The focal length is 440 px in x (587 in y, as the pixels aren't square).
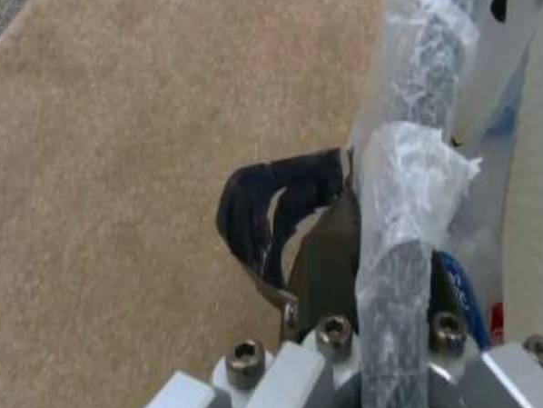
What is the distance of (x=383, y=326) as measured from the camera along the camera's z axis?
9.1cm

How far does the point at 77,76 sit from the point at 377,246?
21.12 inches

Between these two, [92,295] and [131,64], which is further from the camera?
[131,64]

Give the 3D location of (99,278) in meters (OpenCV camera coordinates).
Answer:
(-0.176, 0.058, 0.477)

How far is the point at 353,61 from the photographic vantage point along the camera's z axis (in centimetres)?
66.6

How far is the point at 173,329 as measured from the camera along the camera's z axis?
47.4 centimetres

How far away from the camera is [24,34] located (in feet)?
1.845

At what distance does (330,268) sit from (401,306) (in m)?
0.030

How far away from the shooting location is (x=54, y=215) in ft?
1.608

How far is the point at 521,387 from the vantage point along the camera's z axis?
0.075 meters

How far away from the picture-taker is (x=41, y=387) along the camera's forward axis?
1.412 ft

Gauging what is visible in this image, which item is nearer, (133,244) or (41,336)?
(41,336)

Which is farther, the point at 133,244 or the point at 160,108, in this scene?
the point at 160,108

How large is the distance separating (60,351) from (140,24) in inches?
12.72

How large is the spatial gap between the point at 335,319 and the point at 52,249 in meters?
0.445

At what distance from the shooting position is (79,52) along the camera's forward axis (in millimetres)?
568

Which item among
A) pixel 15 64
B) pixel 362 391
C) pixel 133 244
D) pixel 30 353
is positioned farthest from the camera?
pixel 15 64

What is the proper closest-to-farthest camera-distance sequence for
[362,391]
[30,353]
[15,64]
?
[362,391] → [30,353] → [15,64]

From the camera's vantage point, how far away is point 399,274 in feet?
0.302

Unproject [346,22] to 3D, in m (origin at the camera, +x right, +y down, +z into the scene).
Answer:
(0.118, -0.213, 0.693)

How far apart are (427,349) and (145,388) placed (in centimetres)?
40.5

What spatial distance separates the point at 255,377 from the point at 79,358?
0.403m

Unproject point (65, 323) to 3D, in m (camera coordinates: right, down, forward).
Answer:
(-0.200, 0.088, 0.455)
